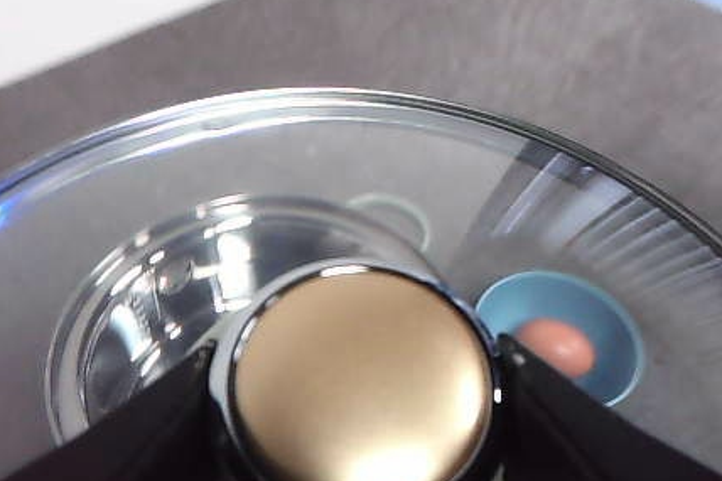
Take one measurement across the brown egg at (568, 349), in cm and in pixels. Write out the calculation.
True size ≈ 5.6 cm
Endpoints: (527, 322), (593, 366)
Size in the image = √((593 - 527)² + (366 - 322)²) = 79 px
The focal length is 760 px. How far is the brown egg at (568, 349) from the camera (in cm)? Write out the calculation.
Depth = focal length × true size / size in the image = 760 × 5.6 / 79 = 53.9 cm
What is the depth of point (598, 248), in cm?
21.9
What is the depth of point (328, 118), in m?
0.225
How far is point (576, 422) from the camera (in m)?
0.097
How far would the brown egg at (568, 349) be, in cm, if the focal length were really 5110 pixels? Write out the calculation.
Depth = focal length × true size / size in the image = 5110 × 5.6 / 79 = 362.2 cm
